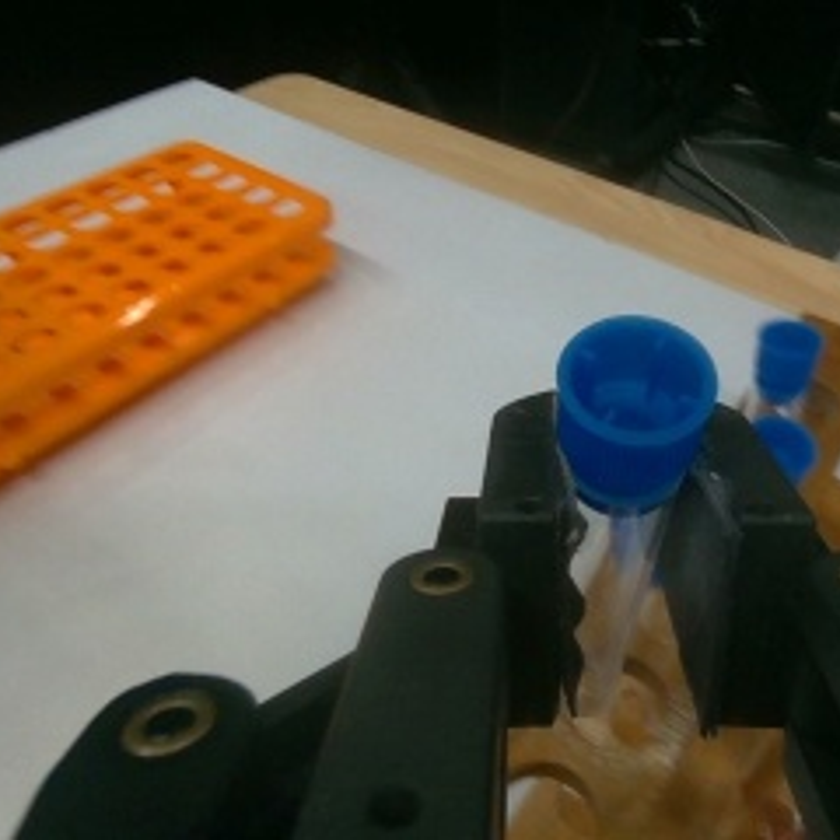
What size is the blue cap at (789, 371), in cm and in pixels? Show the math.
Actual size ≈ 2.1 cm
Edges: (789, 320), (789, 400)
Size in the image = 400 - 320 = 80 px
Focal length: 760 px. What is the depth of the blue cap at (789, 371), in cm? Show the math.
Depth = focal length × actual size / size in the image = 760 × 2.1 / 80 = 19.9 cm
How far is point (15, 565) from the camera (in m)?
0.286
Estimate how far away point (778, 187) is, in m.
1.799
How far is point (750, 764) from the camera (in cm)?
22.5
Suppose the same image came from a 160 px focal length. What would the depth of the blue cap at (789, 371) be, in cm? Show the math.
Depth = focal length × actual size / size in the image = 160 × 2.1 / 80 = 4.2 cm
